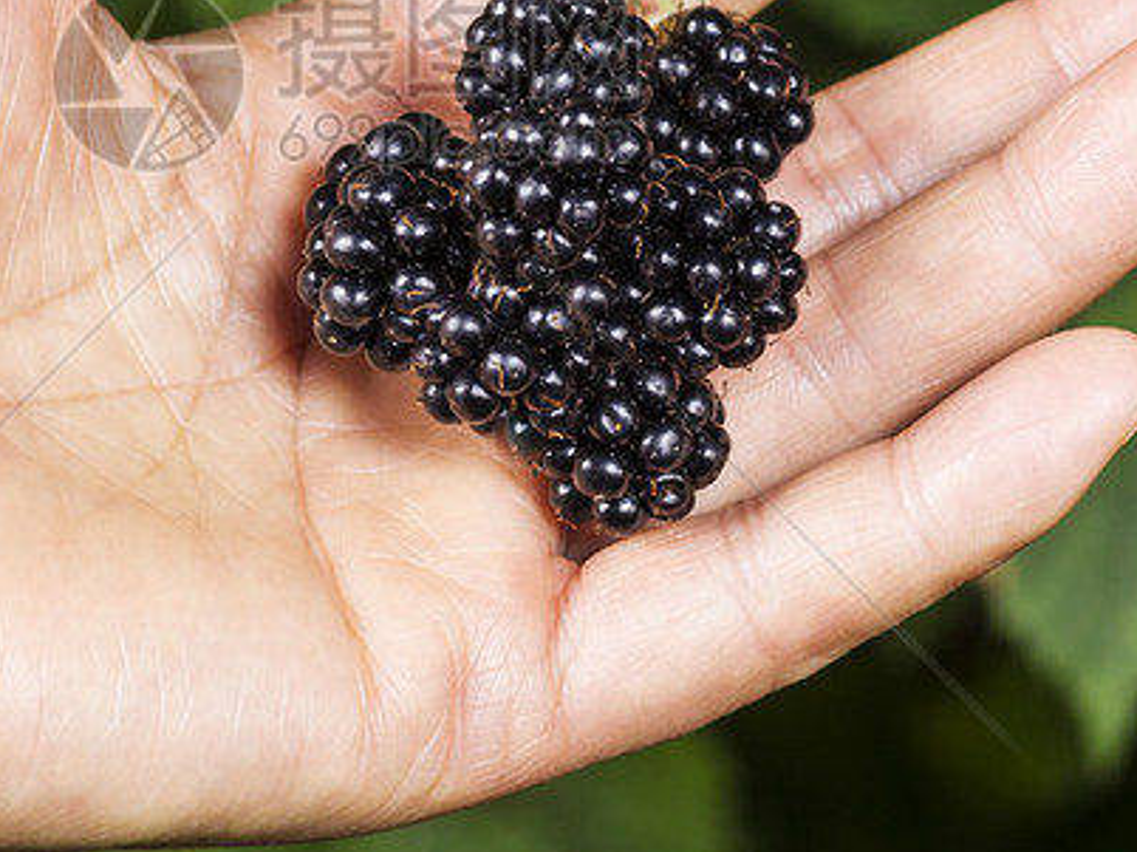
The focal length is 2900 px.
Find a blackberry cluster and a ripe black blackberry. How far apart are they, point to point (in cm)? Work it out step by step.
Blackberry cluster: pixel (575, 239), depth ≈ 27.4 cm
Ripe black blackberry: pixel (386, 239), depth ≈ 28.8 cm
Gap in the image plane ≈ 1.8 cm
Depth gap = 28.8 − 27.4 = 1.4 cm
Straight-line distance = √(gap in the image plane² + depth gap²) = √(1.8² + 1.4²) = 2.3 cm
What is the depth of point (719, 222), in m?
0.277
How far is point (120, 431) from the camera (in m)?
0.302
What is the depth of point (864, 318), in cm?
31.6
